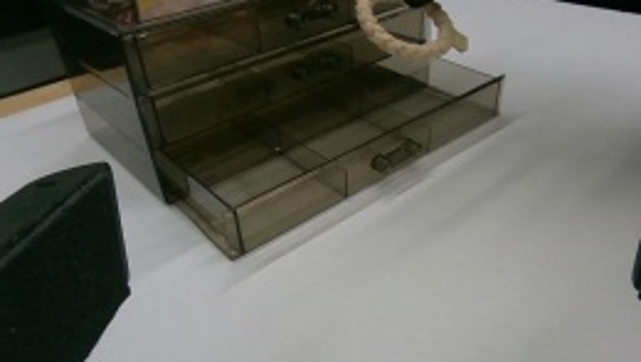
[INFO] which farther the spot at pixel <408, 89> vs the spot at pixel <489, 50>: spot at pixel <489, 50>
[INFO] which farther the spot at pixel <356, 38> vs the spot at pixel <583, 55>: spot at pixel <583, 55>
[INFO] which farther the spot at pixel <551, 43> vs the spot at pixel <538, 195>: spot at pixel <551, 43>
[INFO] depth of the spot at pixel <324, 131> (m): 0.377
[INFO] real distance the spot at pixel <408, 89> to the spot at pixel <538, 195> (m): 0.153
